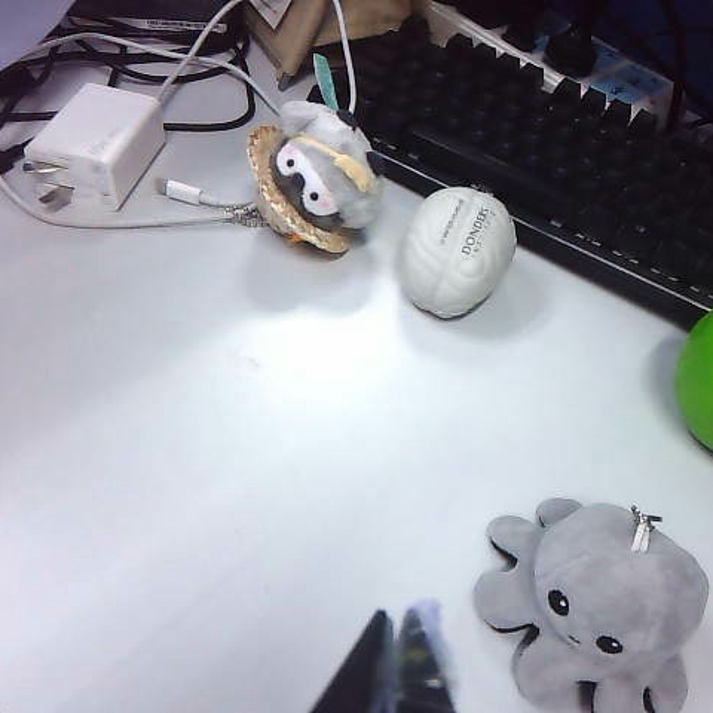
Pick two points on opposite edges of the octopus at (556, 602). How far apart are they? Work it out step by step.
Actual size ≈ 8.5 cm
Edge pixels: (473, 591), (699, 623)
Apparent size = √((699 − 473)² + (623 − 591)²) = 228 px
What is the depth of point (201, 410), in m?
0.30
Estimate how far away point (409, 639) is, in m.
0.09
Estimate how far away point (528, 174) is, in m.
0.40
